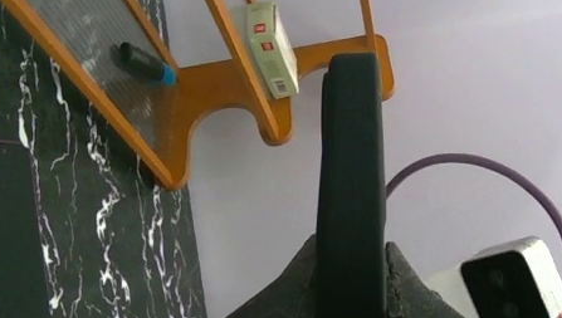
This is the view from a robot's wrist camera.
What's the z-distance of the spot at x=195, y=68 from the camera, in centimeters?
Looks like 77 cm.
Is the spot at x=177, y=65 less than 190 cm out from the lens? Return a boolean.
true
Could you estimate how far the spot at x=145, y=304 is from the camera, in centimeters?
Somewhere near 61 cm.
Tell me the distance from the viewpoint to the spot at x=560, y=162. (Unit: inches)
Roughly 29 in.
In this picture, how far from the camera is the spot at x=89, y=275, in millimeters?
It's about 524 mm away.
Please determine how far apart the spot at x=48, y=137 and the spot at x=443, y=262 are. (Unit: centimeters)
Approximately 53 cm.
